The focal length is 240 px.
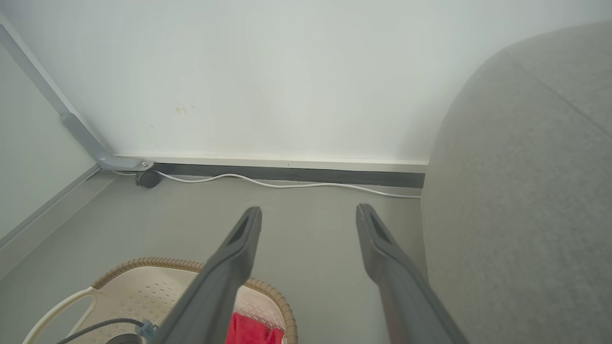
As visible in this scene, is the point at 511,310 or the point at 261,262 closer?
the point at 511,310

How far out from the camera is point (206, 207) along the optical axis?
26.06 inches

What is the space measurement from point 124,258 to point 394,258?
0.693m

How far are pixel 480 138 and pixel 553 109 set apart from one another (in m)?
0.062

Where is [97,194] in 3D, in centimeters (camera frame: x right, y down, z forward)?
(-72.8, 1.4, 81.2)

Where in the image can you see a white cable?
(280, 187)

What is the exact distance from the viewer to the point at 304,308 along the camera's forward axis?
0.414 m

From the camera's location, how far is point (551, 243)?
10.9cm

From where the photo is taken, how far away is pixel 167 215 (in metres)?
0.667

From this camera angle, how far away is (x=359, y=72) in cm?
44.4

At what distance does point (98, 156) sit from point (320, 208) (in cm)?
76.5

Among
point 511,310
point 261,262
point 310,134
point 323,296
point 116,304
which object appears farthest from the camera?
point 310,134

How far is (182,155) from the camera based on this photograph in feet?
2.449

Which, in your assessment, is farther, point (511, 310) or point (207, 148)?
point (207, 148)

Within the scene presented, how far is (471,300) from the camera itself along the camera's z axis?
17.1 centimetres

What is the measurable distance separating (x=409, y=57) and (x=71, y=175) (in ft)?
3.247

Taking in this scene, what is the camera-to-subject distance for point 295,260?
1.610ft

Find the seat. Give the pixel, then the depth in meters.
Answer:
(526, 215), 0.129 meters

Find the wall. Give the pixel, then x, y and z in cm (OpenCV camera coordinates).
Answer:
(286,71), at (-3.6, -24.3, 47.9)

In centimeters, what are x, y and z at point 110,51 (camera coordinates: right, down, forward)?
(-46.6, -33.4, 54.7)
